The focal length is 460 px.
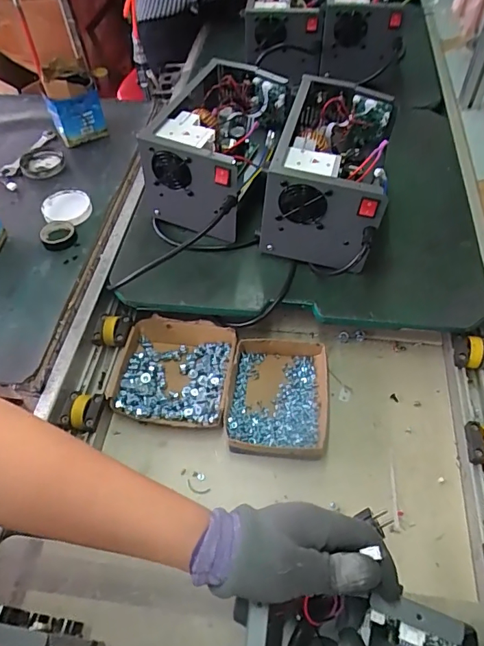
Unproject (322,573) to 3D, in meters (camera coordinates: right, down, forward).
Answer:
(0.056, 0.175, 0.324)

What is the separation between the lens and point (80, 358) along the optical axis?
0.705 m

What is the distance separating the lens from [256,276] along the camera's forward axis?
2.457 feet

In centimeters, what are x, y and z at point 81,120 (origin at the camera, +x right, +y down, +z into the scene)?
(-32.6, -41.2, 94.4)

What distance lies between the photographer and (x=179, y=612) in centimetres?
48.4

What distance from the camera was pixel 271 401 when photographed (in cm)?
69.7

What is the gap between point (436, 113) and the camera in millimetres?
1046

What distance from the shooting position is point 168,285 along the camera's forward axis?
756mm

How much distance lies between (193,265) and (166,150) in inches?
7.22

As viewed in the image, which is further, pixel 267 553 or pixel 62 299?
pixel 62 299

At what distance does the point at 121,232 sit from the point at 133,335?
0.196 meters

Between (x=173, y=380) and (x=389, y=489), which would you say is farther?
(x=173, y=380)

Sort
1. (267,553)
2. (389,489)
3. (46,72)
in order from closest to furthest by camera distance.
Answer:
(267,553) → (389,489) → (46,72)

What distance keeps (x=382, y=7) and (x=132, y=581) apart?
113.6 centimetres

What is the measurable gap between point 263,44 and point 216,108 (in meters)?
0.331

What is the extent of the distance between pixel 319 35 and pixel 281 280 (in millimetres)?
651

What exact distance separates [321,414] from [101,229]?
50.5 centimetres

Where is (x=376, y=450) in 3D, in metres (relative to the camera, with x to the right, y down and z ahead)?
(0.190, 0.181, 0.656)

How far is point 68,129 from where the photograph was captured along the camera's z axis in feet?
3.095

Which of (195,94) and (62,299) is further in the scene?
(195,94)

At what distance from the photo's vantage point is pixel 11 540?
53.3cm

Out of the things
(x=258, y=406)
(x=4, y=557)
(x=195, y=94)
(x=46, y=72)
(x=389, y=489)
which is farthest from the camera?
(x=46, y=72)

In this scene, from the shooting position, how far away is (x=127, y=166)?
3.111 ft
